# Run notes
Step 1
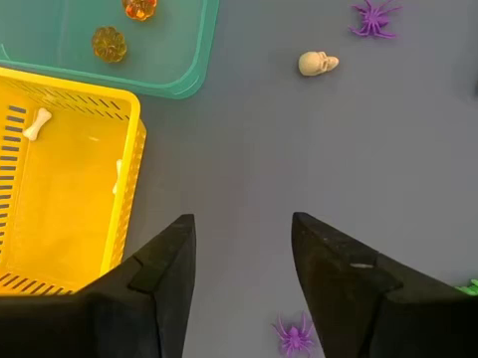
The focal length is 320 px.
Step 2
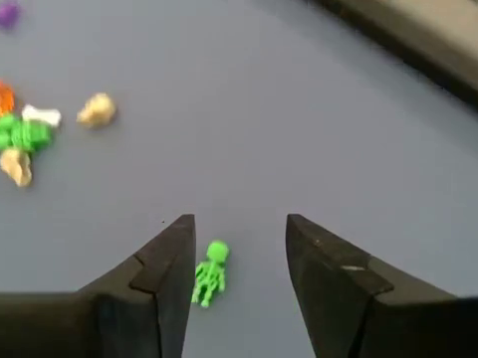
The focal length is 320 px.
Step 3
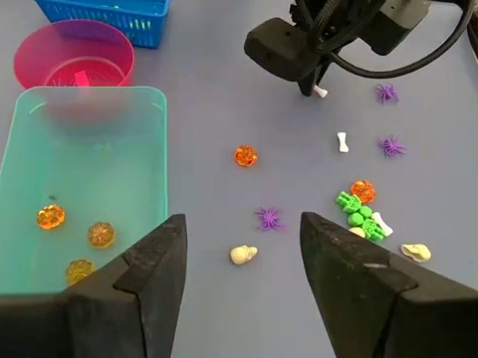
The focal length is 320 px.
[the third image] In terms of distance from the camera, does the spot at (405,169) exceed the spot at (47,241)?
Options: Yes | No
Yes
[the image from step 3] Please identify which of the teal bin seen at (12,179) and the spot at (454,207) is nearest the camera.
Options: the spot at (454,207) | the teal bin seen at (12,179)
the teal bin seen at (12,179)
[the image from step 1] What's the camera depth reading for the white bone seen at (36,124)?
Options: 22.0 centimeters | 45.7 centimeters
22.0 centimeters
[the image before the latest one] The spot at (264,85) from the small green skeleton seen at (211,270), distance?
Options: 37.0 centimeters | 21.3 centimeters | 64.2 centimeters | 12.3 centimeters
12.3 centimeters
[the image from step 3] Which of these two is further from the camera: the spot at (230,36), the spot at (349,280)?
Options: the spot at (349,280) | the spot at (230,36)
the spot at (230,36)
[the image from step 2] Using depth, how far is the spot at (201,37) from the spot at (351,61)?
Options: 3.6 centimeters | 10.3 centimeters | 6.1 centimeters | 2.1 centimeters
10.3 centimeters
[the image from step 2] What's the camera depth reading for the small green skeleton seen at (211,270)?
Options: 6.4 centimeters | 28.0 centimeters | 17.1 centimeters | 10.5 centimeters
17.1 centimeters
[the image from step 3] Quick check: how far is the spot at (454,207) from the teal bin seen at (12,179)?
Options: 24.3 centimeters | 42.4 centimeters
42.4 centimeters
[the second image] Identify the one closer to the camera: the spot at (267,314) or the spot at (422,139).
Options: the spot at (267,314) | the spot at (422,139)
the spot at (267,314)
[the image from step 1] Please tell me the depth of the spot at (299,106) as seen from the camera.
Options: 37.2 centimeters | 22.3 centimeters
22.3 centimeters
